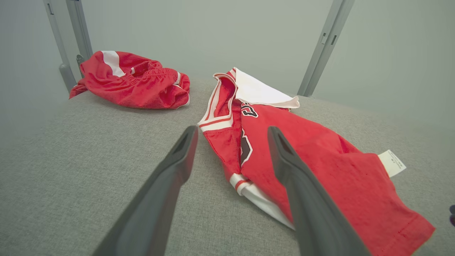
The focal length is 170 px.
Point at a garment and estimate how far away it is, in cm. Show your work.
Location: (128, 78)
Endpoints: (82, 73), (189, 88)
Size in the image = √((189 − 82)² + (88 − 73)²) = 108 px
Real size ≈ 20.3 cm
Depth = focal length × real size ÷ size in the image = 170 × 20.3 ÷ 108 = 32.0 cm
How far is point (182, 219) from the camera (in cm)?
17.2
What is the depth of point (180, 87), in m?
0.312
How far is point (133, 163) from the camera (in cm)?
21.2
